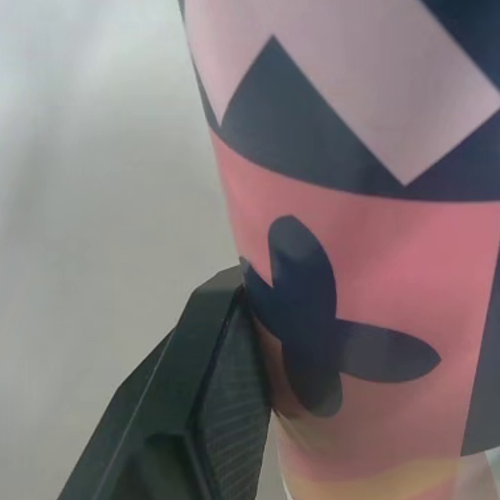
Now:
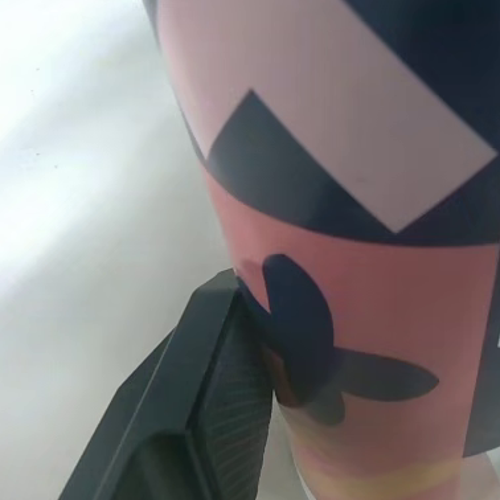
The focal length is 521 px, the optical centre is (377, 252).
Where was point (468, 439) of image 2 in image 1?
on the gripper
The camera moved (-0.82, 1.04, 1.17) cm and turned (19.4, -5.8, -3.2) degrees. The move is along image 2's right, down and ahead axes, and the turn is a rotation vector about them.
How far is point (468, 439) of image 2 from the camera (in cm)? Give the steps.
Match in image 1: it moves with the camera, so can't triangulate
Estimated depth ≈ 7.0 cm
